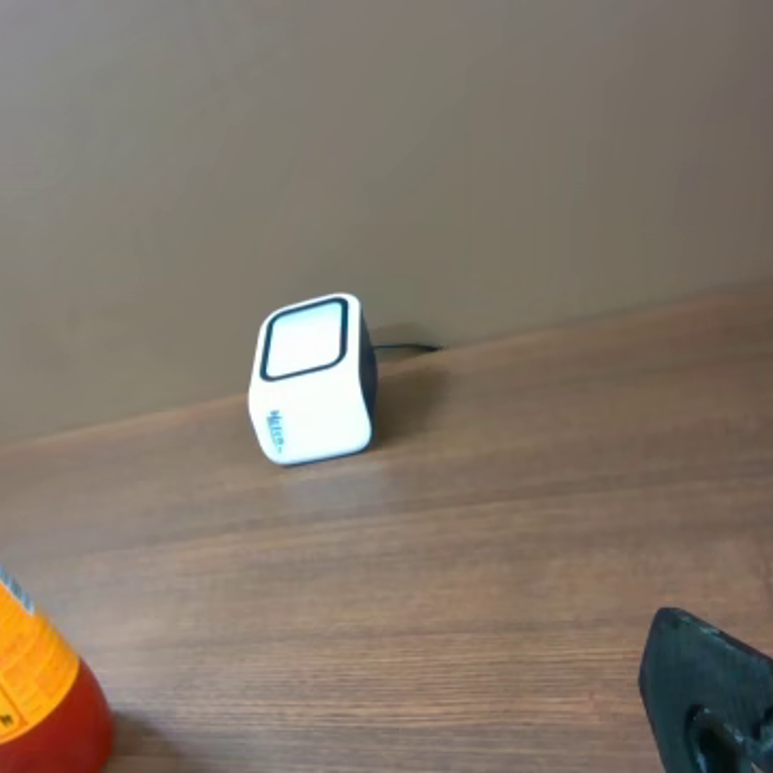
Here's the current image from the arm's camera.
Tell the distance of the fingers tips to the bottle at (35,711). Measure in cm. Answer: Distance is 27 cm.
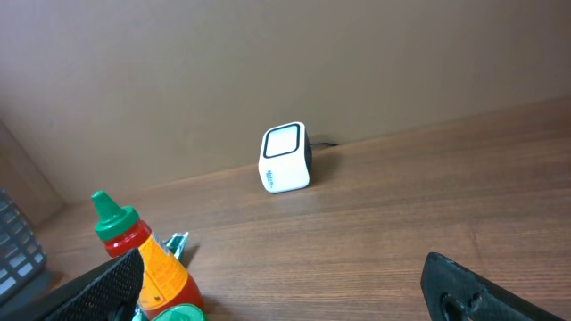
Tell the distance of the fingers tips to the bottle at (169,290). Measure in cm. Answer: Distance is 27 cm.
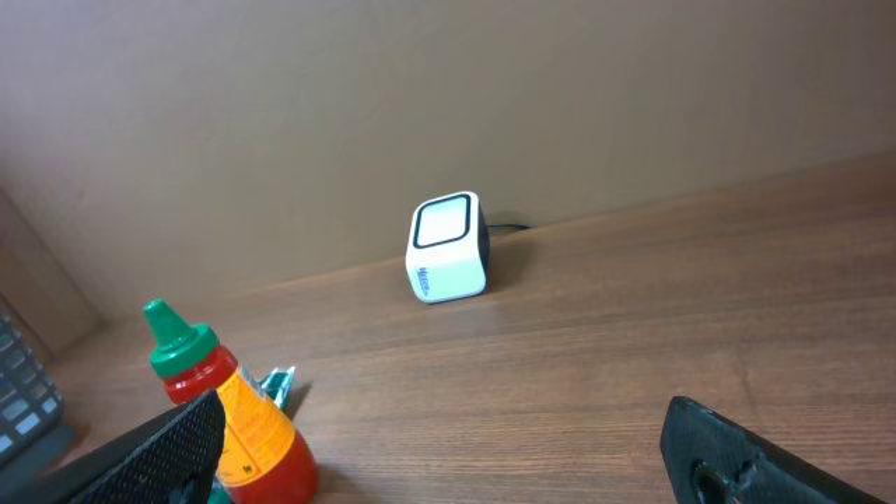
Tell the distance of the fingers tips to the bottle at (266,464). Measure in cm. Answer: Distance is 27 cm.
